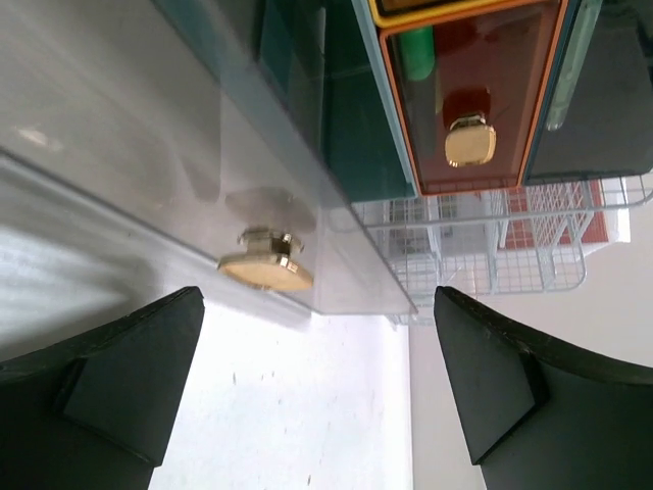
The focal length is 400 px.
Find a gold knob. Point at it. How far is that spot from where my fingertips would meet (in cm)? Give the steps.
Where the fingertips would meet: pixel (313, 294), depth ≈ 14.9 cm
Gold knob: pixel (470, 143), depth ≈ 22.6 cm
Forward = object depth - fingertip depth = 22.6 - 14.9 = 7.7 cm
Right of the fingertips ≈ 8.6 cm
Down from the fingertips ≈ -7.7 cm
Straight-line distance = √(forward² + right² + down²) = √(7.7² + 8.6² + (-7.7)²) = 13.9 cm
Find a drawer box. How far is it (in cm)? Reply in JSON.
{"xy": [467, 74], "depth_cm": 19.1}
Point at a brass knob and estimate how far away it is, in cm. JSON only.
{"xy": [266, 267], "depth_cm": 15.2}
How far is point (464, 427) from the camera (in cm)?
11.5
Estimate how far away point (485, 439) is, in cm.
9.8
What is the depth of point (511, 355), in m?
0.083
